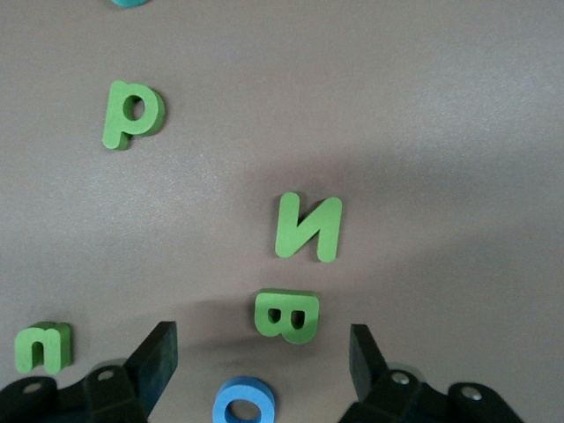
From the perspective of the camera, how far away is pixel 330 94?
167mm

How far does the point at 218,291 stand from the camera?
0.175 metres

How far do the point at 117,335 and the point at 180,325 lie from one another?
0.033 meters

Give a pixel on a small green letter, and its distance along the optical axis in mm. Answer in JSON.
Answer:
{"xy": [42, 346], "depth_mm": 178}

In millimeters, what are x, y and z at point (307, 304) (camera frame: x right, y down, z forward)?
(11, 44, 169)

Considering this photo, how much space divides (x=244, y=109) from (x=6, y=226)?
13.5cm

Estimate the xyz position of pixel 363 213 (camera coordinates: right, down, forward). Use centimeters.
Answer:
(4.0, -0.1, 17.2)

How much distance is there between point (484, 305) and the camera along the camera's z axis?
176mm

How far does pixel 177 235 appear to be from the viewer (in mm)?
173

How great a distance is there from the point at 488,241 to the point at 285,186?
108 mm

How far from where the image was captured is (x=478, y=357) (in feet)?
0.584

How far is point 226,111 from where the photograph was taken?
16.8cm

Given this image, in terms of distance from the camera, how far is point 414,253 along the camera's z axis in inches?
6.83

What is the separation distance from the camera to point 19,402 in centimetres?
9.8

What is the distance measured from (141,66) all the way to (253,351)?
0.154 meters
